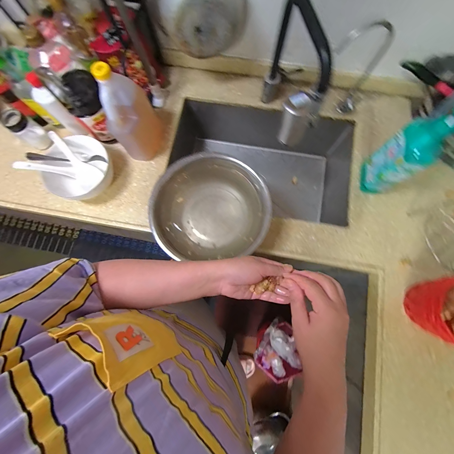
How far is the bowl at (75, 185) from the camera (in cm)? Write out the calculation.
Edge pixels: (39, 172), (114, 172)
True size ~ 21.5 cm
Size in the image = 114 - 39 = 75 px
Focal length ~ 220 px
Distance = focal length * true size / size in the image = 220 * 21.5 / 75 = 63.1 cm
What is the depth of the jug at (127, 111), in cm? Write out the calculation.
Edge pixels: (97, 61), (153, 159)
True size ~ 30.1 cm
Size in the image = sqrt((153 - 97)**2 + (159 - 61)**2) = 113 px
Distance = focal length * true size / size in the image = 220 * 30.1 / 113 = 58.6 cm
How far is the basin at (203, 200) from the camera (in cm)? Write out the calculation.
Edge pixels: (148, 206), (272, 206)
True size ~ 32.4 cm
Size in the image = 272 - 148 = 124 px
Distance = focal length * true size / size in the image = 220 * 32.4 / 124 = 57.5 cm
